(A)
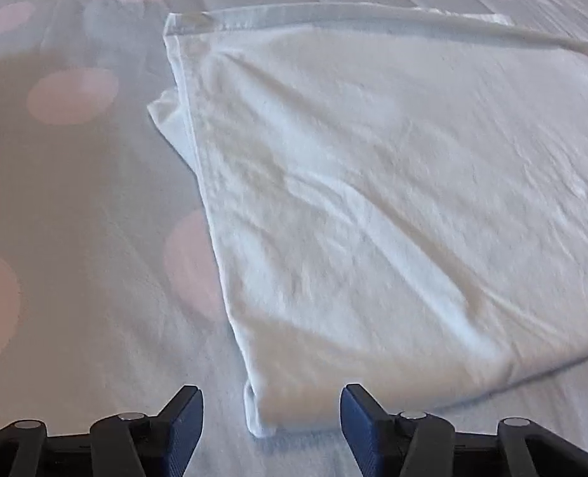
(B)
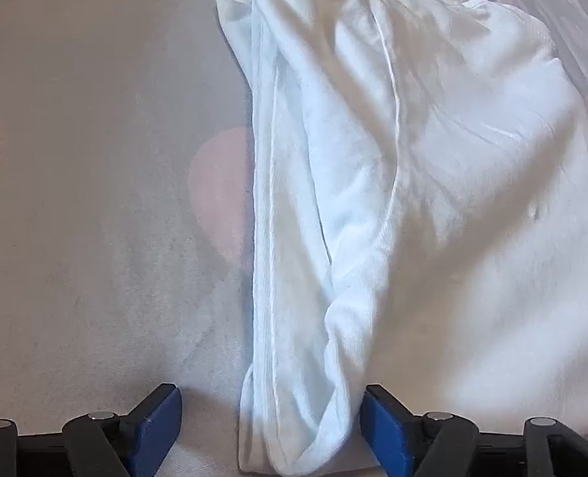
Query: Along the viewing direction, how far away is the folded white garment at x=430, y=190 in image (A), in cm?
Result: 27.7cm
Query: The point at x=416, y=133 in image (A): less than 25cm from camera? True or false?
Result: false
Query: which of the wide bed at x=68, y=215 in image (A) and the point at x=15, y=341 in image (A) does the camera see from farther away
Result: the wide bed at x=68, y=215 in image (A)
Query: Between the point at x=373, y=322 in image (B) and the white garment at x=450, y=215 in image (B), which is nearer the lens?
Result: the point at x=373, y=322 in image (B)
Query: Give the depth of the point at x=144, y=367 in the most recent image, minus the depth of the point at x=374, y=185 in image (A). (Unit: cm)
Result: -13.0cm
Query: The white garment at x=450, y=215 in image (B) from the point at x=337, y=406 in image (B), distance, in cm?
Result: 9.0cm
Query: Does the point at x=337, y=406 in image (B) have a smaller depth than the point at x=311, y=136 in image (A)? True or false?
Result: true
